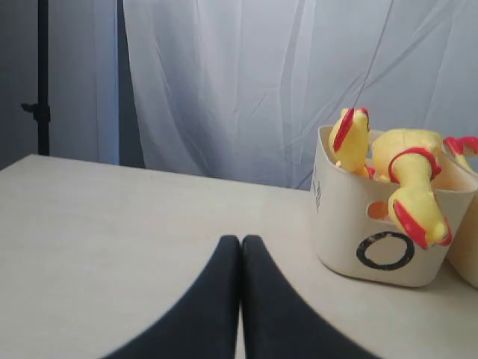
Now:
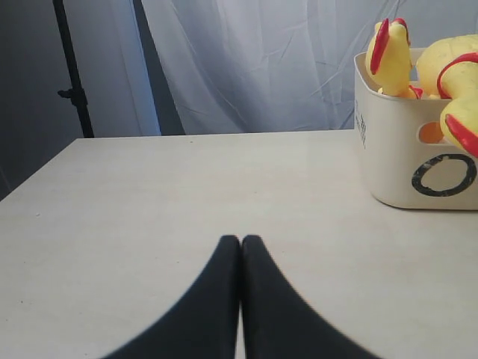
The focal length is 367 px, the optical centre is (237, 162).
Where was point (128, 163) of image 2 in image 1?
[83, 190]
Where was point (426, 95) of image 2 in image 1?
[378, 175]
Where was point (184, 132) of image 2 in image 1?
[145, 165]
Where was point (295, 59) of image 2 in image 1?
[264, 117]
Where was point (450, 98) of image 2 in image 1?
[398, 183]
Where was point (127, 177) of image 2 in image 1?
[80, 205]
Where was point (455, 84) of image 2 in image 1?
[404, 172]
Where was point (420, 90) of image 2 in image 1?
[373, 170]
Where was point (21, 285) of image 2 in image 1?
out of view
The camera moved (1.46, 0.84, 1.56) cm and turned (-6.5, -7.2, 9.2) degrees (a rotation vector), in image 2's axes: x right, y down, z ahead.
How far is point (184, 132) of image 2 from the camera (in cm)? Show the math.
Match in image 1: (145, 165)
Lens distortion: small
With the camera's turn undone = (145, 165) rotated by (6.5, 7.2, -9.2) degrees = (191, 135)
Disparity in x = 191 − 184 = 7 px, too small to triangulate
Depth by eye ≈ 100.5 cm
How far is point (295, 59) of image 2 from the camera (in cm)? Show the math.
Match in image 1: (264, 117)
Lens distortion: small
With the camera's turn undone = (264, 117) rotated by (6.5, 7.2, -9.2) degrees = (301, 65)
Disparity in x = 301 − 295 = 6 px, too small to triangulate
Depth by eye ≈ 78.0 cm
